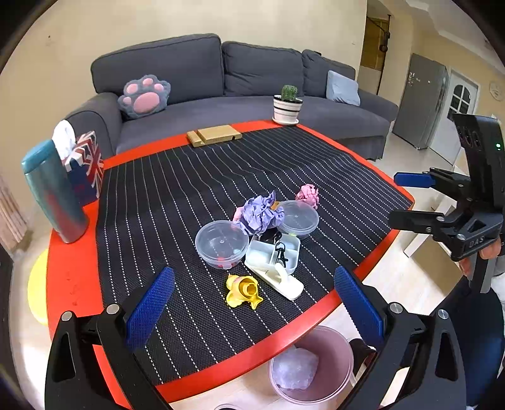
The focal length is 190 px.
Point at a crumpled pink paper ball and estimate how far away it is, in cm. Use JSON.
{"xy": [307, 195], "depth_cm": 27.4}
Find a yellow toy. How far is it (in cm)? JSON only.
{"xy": [243, 290], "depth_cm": 17.3}
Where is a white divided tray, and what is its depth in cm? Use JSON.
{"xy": [272, 255], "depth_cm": 20.9}
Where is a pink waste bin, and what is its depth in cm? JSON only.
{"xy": [311, 366], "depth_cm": 44.5}
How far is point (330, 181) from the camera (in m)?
0.36
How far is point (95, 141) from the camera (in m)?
0.31
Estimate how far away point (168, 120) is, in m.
0.68
